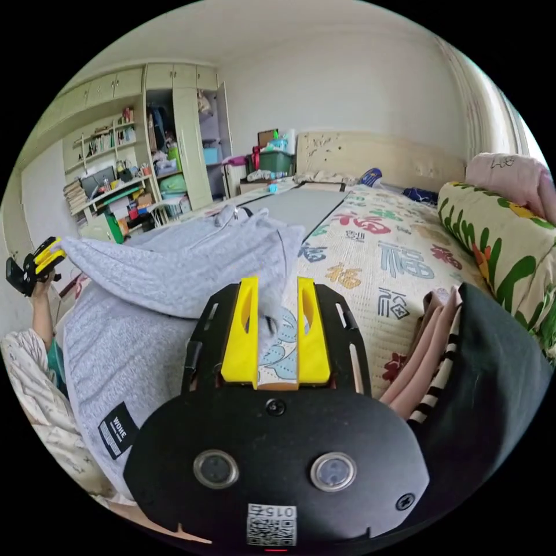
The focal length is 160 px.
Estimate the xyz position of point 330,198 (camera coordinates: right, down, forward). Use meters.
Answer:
(0.359, -0.557, 0.994)

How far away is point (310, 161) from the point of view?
2027 mm

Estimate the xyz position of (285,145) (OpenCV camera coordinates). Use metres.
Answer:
(0.124, -2.053, 1.965)

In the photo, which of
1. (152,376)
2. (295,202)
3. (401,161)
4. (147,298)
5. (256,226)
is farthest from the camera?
(401,161)

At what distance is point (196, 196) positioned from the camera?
2.687 metres

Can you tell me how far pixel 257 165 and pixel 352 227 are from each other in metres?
2.284

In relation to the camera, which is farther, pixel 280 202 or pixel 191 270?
pixel 280 202

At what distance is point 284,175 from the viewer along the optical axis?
6.824 ft

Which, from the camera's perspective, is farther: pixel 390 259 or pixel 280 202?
pixel 280 202

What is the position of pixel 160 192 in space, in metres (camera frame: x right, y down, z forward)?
(-2.073, -1.555, 2.180)

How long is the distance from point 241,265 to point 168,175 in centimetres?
315.2

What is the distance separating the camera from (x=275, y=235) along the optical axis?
463mm

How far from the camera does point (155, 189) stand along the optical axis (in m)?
2.017

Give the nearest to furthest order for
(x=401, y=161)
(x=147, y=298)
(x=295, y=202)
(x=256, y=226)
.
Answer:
(x=147, y=298) < (x=256, y=226) < (x=295, y=202) < (x=401, y=161)

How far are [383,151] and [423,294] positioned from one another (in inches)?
92.84

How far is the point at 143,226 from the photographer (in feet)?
7.466

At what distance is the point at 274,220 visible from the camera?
56.2 cm

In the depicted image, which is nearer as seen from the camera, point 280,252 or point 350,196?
point 280,252

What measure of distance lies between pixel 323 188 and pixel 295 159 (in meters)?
1.288

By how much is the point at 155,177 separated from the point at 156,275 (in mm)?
2839

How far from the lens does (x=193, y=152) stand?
220.5 cm

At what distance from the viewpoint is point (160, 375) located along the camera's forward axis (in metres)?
0.180

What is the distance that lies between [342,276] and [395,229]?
1.537 feet
